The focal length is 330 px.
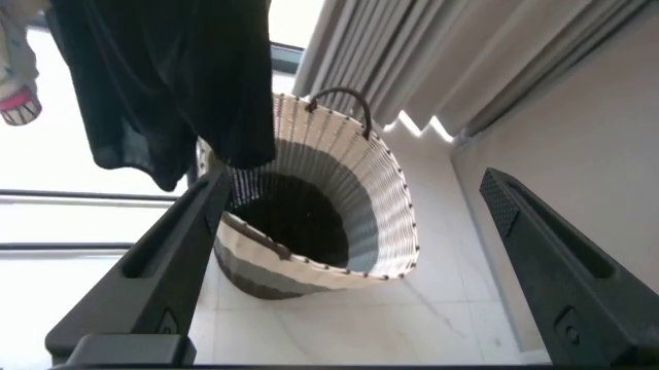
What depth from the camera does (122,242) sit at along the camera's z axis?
1.009m

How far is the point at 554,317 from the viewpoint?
133mm

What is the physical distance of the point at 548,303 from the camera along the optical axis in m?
0.138
